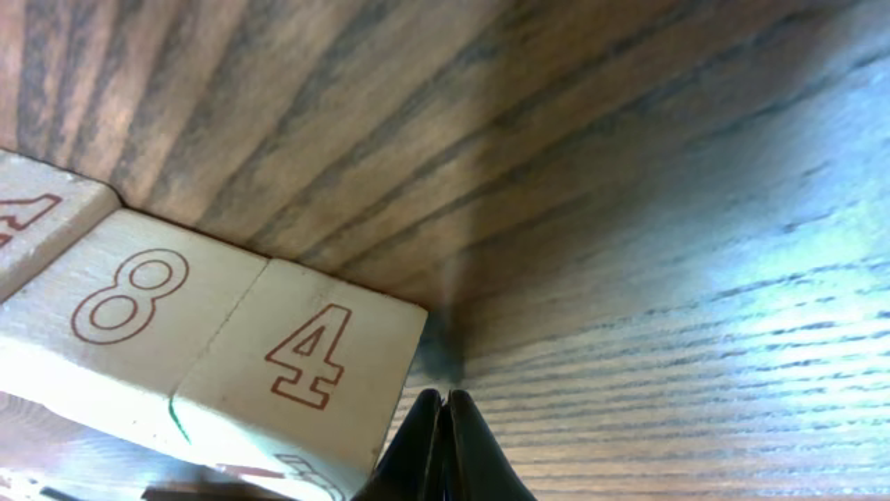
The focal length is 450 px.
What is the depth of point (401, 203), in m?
0.07
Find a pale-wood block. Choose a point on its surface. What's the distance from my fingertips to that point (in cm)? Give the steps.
Where the fingertips would meet: at (440, 414), depth ≈ 9.5 cm
Pale-wood block: at (113, 322), depth ≈ 7.2 cm
Forward = object depth - fingertip depth = 7.2 - 9.5 = -2.3 cm
Right of the fingertips ≈ -5.3 cm
Down from the fingertips ≈ -2.3 cm
Distance = √(forward² + right² + down²) = √((-2.3)² + (-5.3)² + (-2.3)²) = 6.2 cm
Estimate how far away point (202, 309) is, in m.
0.07
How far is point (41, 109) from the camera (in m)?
0.07
